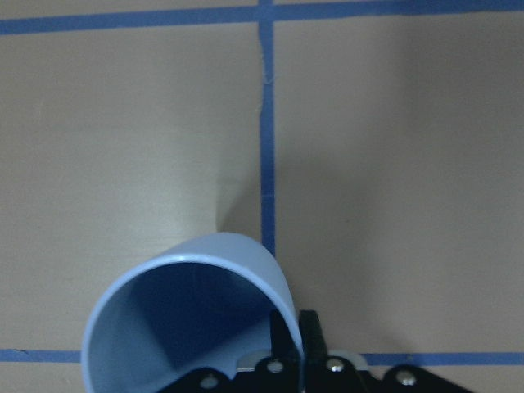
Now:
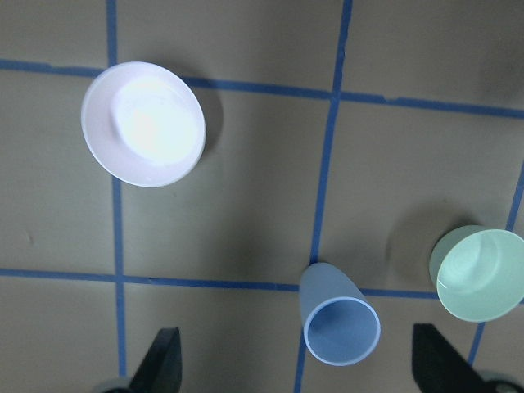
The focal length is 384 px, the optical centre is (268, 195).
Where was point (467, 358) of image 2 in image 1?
out of view
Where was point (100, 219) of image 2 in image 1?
out of view
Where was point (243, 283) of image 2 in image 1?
out of view
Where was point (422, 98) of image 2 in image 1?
out of view
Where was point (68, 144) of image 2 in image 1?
out of view
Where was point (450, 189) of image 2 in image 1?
out of view
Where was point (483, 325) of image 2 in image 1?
out of view
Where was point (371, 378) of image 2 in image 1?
out of view
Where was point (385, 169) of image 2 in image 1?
out of view
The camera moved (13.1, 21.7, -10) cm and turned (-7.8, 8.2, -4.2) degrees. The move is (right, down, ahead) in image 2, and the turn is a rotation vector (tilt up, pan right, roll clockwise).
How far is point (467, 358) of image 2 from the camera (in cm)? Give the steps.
Match in image 1: out of view, so can't triangulate
Estimated depth ≈ 54.6 cm
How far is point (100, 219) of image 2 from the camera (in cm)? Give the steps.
Match in image 1: out of view, so can't triangulate
Estimated depth ≈ 45.3 cm
